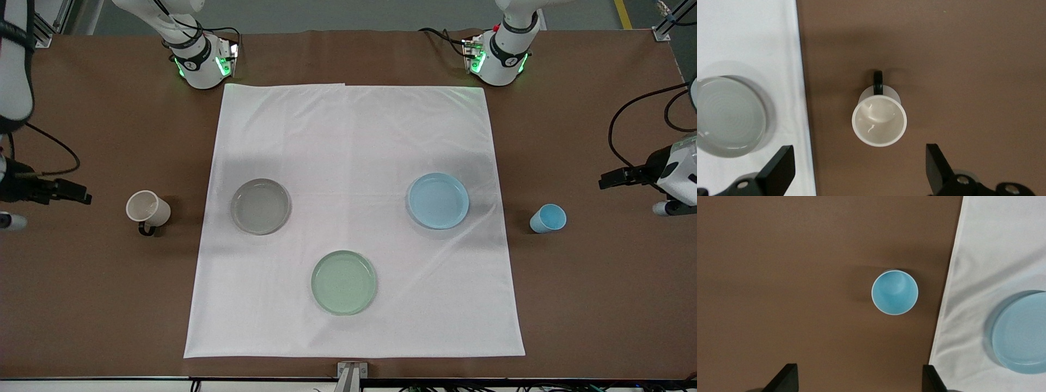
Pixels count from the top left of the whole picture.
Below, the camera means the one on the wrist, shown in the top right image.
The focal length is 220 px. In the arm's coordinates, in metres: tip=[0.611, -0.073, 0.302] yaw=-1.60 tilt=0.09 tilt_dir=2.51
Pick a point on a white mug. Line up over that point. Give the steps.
White mug: pixel (879, 120)
Where the gripper would land: (875, 70)
Error right in the image ≈ 0.007 m
Error up in the image ≈ -0.112 m
Image right, in the arm's axes = (cos(yaw), sin(yaw)) = (cos(-1.60), sin(-1.60)) = (-0.029, -1.000)
Image up, in the arm's axes = (-sin(yaw), cos(yaw)) = (1.000, -0.029)
Move = error right · image right + error up · image up = 0.007 · (-0.029, -1.000) + (-0.112) · (1.000, -0.029) = (-0.112, -0.004) m
Goal = tip + move = (0.611, -0.073) + (-0.112, -0.004) = (0.499, -0.077) m
Length of the move = √((-0.112)² + (-0.004)²) = 0.112 m
Lined up to begin with (within 0.02 m)? 0.112 ≥ 0.02, so no
